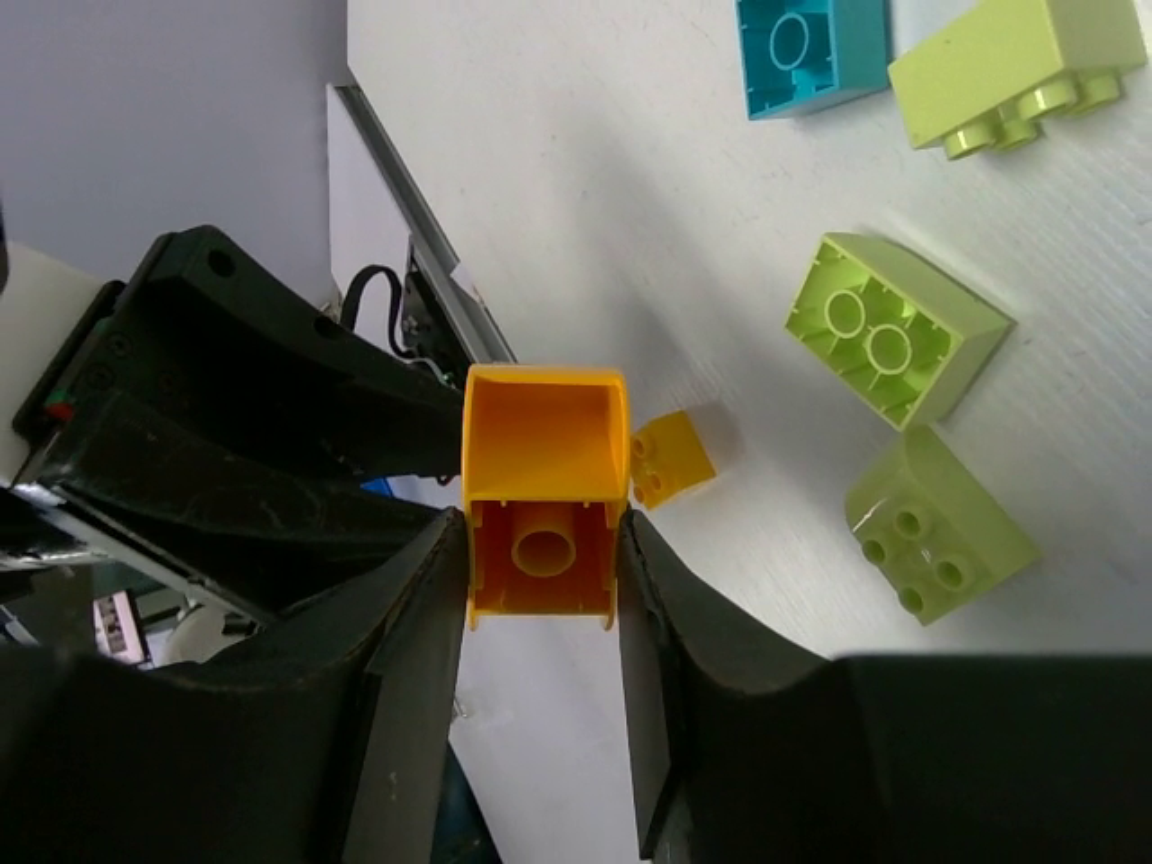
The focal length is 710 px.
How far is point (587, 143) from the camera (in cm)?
30.5
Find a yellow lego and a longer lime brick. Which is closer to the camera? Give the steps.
Yellow lego: pixel (670, 459), depth ≈ 28.9 cm
Longer lime brick: pixel (890, 323), depth ≈ 17.9 cm
Compare the depths: 17.9 < 28.9
Closer: longer lime brick
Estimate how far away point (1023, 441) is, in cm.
17.8
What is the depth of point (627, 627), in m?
0.127
